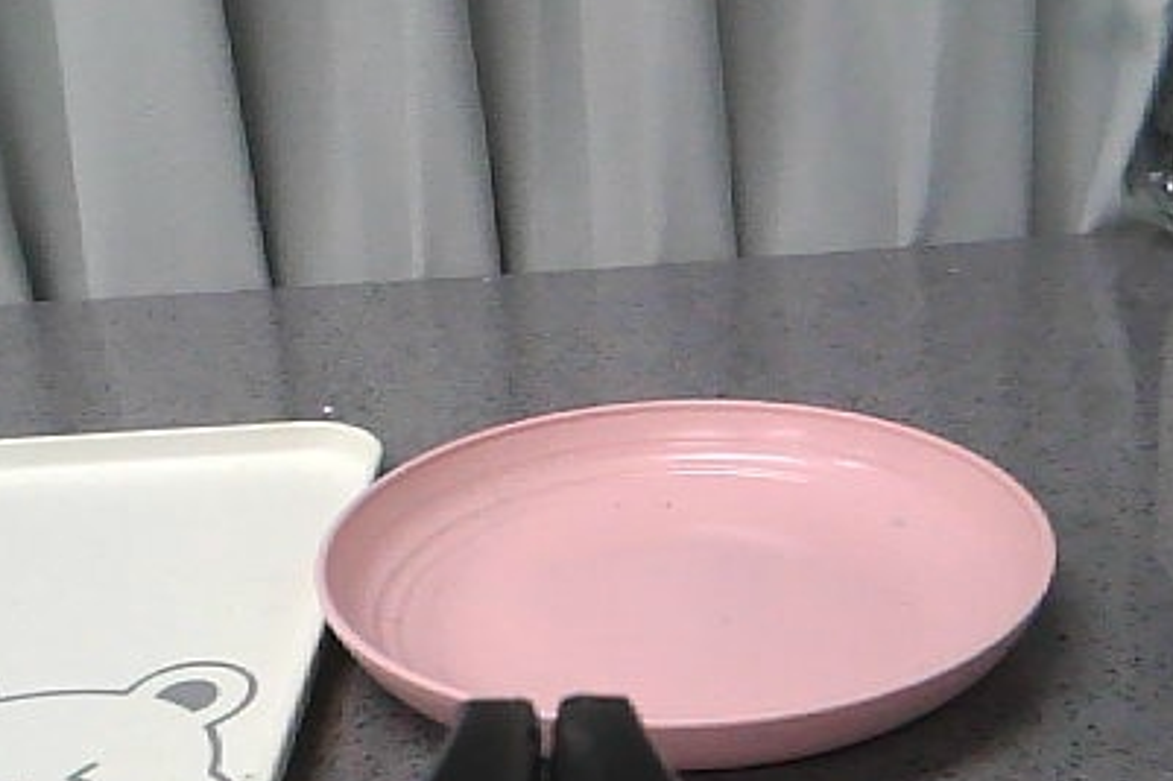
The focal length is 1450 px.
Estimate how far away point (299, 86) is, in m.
0.770
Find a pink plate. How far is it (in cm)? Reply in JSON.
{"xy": [788, 577], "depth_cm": 41.5}
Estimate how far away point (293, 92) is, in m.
0.771
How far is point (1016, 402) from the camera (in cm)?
54.9
